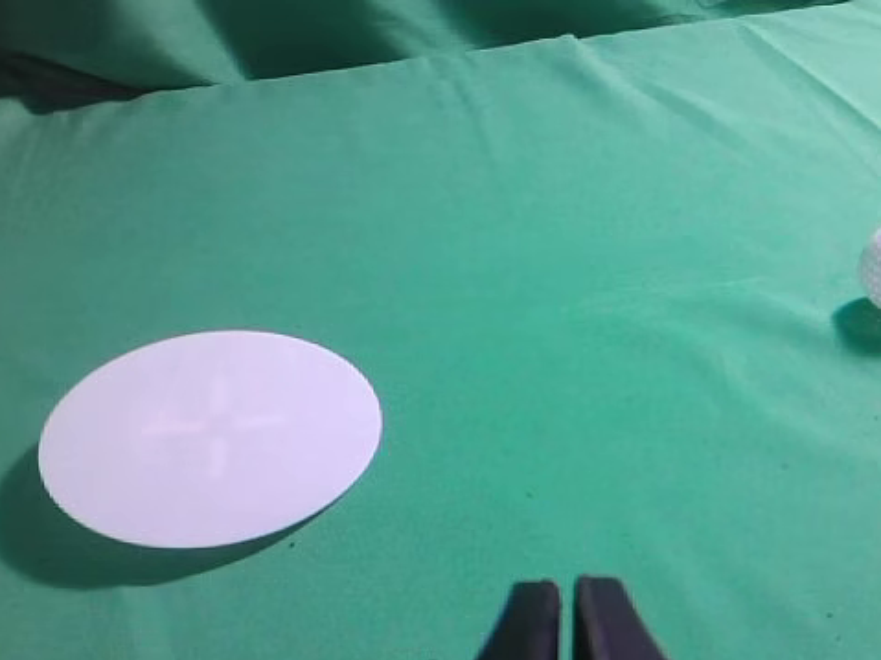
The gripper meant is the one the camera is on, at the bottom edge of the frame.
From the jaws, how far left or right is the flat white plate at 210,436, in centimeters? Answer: left 13.1 centimeters
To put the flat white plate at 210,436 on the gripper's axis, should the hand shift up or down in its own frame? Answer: down
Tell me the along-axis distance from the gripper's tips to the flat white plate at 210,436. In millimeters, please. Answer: 208 millimeters
